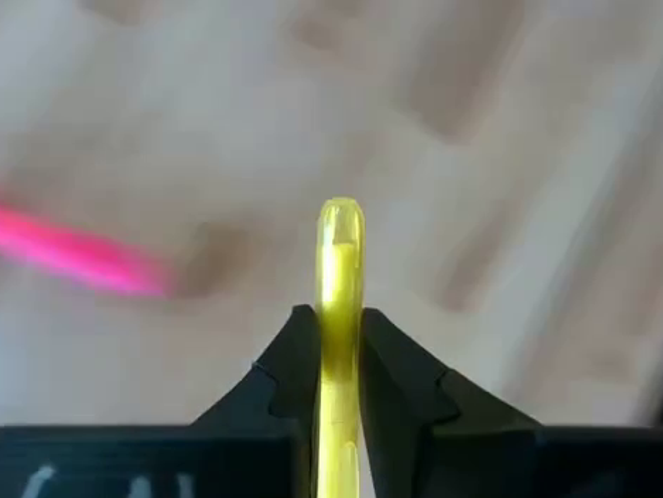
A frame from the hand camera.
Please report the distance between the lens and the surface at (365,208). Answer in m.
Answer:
0.191 metres
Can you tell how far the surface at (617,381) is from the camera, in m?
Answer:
0.251 metres
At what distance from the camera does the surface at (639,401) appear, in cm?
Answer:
25.8 centimetres
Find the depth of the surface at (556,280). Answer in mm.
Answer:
230 millimetres
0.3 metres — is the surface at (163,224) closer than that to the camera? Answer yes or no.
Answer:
Yes
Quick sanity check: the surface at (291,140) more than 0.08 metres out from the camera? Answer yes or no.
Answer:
Yes
